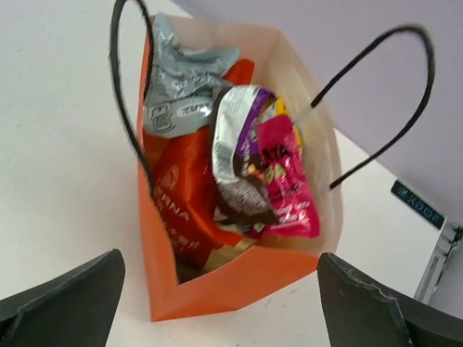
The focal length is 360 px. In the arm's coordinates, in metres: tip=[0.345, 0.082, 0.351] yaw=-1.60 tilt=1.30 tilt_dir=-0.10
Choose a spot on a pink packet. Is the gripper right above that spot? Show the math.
Pink packet: pixel (288, 175)
Going straight down, the gripper lands at: (161, 336)
Error right in the picture ≈ 0.070 m
Error up in the picture ≈ 0.099 m
Picture right, in the arm's axes = (cos(yaw), sin(yaw)) = (cos(-1.60), sin(-1.60)) = (-0.029, -1.000)
Picture up, in the arm's axes = (-sin(yaw), cos(yaw)) = (1.000, -0.029)
Move = error right × picture right + error up × picture up = 0.070 × (-0.029, -1.000) + 0.099 × (1.000, -0.029) = (0.097, -0.073) m
Target = tip + move = (0.345, 0.082) + (0.097, -0.073) = (0.442, 0.009) m
Length of the move = √(0.097² + (-0.073)²) = 0.121 m
Lined up (within 0.02 m)? 0.121 ≥ 0.02, so no
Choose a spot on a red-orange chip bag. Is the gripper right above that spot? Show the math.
Red-orange chip bag: pixel (182, 205)
Going straight down, the gripper lands at: (161, 336)
Error right in the picture ≈ -0.006 m, ignoring height (the point only appears right of the landing spot because of the viewpoint)
Error up in the picture ≈ 0.078 m
Picture right, in the arm's axes = (cos(yaw), sin(yaw)) = (cos(-1.60), sin(-1.60)) = (-0.029, -1.000)
Picture up, in the arm's axes = (-sin(yaw), cos(yaw)) = (1.000, -0.029)
Move = error right × picture right + error up × picture up = -0.006 × (-0.029, -1.000) + 0.078 × (1.000, -0.029) = (0.078, 0.004) m
Target = tip + move = (0.345, 0.082) + (0.078, 0.004) = (0.423, 0.086) m
Length of the move = √(0.078² + 0.004²) = 0.078 m
Lined up (within 0.02 m)? 0.078 ≥ 0.02, so no
